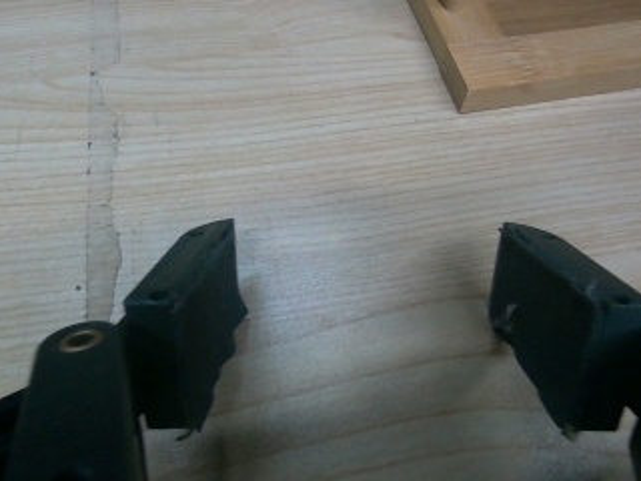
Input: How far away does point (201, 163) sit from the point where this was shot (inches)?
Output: Estimated at 5in.
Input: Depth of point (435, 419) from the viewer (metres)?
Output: Maybe 0.09m.
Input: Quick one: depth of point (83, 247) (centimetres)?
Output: Roughly 11cm.
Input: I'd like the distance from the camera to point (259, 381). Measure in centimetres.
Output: Roughly 10cm.
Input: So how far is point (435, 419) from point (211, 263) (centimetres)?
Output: ~6cm
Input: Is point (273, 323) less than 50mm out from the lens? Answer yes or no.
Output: No.
